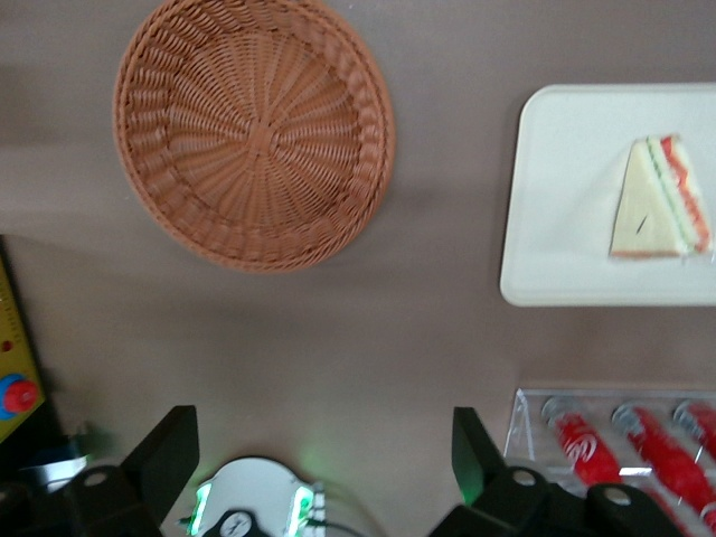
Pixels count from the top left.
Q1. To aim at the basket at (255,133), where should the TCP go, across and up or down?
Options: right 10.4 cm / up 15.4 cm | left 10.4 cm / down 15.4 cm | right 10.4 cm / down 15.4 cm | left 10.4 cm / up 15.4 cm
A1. left 10.4 cm / up 15.4 cm

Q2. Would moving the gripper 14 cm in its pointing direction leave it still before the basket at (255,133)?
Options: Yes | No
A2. Yes

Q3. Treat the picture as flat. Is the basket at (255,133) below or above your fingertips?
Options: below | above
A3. above

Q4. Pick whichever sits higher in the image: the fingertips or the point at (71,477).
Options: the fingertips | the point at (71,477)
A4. the fingertips

